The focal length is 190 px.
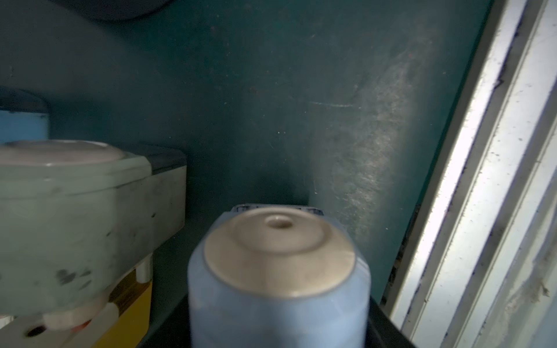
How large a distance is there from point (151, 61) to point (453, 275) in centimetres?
25.9

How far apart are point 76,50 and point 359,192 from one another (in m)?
0.236

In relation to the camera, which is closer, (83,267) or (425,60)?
(83,267)

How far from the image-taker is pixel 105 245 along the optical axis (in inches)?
3.52

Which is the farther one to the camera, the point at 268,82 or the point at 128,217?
the point at 268,82

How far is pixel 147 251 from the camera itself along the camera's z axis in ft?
0.380

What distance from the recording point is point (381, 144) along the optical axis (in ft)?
0.429

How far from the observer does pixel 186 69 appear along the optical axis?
141 millimetres

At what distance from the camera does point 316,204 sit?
14.2 cm

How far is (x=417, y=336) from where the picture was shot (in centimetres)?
14.6

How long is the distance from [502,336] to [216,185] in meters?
0.226

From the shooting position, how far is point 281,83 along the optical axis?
13.3cm

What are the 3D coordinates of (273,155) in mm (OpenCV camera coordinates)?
(-1, -9, 141)

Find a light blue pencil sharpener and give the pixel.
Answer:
[278,271]

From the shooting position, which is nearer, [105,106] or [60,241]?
[60,241]

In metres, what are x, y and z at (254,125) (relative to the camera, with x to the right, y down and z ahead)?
(-0.015, -0.029, 0.140)

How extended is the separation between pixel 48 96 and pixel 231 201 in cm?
17.2

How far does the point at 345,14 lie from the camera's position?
0.401ft
